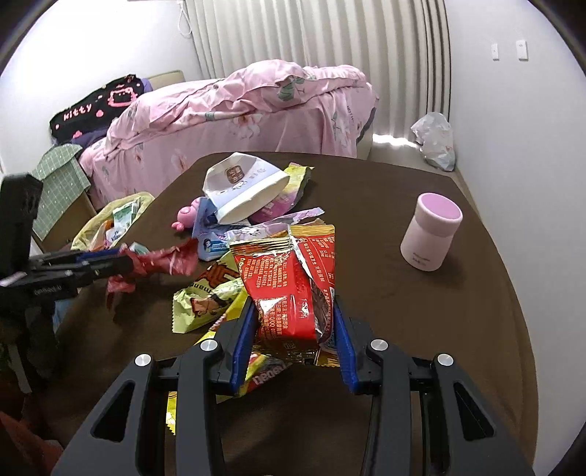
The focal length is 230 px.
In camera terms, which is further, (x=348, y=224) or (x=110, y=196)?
(x=110, y=196)

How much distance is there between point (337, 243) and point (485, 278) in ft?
0.61

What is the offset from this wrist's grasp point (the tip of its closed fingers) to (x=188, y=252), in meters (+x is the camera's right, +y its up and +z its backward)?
(-0.095, 0.031, -0.058)

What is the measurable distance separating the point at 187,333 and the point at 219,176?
19.1 cm

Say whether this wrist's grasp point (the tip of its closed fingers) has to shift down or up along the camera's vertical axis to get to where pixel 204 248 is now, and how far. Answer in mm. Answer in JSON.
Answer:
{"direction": "up", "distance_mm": 34}

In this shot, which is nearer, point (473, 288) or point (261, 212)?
point (473, 288)

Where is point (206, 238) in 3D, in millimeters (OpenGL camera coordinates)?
(-93, 9, -230)

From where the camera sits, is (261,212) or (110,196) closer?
(261,212)

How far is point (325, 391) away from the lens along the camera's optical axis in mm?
133

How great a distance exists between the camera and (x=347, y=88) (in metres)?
0.69

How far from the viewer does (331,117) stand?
0.50m

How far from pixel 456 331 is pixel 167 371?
212mm

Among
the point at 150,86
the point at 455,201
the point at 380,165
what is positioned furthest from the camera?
the point at 150,86

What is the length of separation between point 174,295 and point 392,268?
0.21 metres

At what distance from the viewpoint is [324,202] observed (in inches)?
11.86

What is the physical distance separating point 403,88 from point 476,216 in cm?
195.1

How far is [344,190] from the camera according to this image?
0.32 meters

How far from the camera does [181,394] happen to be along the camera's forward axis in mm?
49

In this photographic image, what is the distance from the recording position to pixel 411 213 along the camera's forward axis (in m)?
0.28

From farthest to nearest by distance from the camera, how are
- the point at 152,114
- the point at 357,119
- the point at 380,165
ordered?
the point at 357,119 → the point at 152,114 → the point at 380,165

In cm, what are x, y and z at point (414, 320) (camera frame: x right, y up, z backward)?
(10.4, -6.4, -16.8)

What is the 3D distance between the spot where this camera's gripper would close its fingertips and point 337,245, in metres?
0.13

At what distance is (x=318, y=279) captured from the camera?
11.1cm

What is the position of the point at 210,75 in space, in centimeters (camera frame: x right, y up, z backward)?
(-101.6, 207.9, -204.0)

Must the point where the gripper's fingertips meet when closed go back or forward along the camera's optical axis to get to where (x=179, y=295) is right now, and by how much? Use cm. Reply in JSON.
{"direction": "forward", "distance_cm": 4.7}

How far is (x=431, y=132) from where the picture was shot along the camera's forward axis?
1.28 meters

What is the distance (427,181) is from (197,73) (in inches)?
118.35
